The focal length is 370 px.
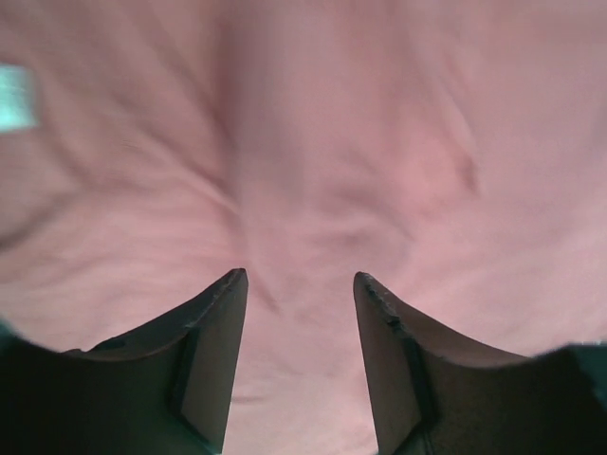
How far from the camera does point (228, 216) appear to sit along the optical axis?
8.67 inches

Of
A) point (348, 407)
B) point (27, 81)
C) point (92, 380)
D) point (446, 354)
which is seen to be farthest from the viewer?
point (348, 407)

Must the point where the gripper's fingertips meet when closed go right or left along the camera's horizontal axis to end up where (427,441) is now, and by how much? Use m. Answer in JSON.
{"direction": "right", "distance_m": 0.025}

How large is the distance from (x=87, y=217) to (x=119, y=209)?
17 millimetres

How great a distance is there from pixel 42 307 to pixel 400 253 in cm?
23.1

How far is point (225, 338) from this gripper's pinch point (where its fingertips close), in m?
0.047

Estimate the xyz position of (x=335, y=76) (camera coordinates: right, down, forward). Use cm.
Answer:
(1.7, -8.4, 20.1)

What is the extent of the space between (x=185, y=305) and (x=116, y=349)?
0.112 ft

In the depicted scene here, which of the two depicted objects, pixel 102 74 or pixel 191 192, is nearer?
pixel 102 74

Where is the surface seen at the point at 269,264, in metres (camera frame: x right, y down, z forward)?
(-0.023, 0.022, 0.243)

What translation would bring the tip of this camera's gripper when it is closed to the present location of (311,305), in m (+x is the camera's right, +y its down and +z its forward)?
(0.007, 0.034, 0.116)

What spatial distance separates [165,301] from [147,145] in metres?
0.100

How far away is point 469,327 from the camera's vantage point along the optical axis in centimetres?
31.4

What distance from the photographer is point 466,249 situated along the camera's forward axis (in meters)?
0.275

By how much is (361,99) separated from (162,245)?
14.4 centimetres

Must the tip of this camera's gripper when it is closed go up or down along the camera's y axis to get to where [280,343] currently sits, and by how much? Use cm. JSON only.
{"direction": "down", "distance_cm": 6.4}

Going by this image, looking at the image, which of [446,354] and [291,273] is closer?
[446,354]

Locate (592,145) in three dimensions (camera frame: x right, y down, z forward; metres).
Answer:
(0.205, -0.061, 0.261)

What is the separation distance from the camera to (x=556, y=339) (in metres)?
0.351

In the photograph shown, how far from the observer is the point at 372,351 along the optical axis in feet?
0.363

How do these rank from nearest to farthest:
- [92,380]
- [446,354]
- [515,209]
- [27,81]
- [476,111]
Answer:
[92,380] → [446,354] → [27,81] → [476,111] → [515,209]

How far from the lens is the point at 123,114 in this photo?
0.613 feet

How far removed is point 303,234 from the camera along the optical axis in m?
0.238

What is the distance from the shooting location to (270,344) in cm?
27.1

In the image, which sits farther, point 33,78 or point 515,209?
point 515,209

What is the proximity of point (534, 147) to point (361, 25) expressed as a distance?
0.149 m

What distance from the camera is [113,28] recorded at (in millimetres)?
172
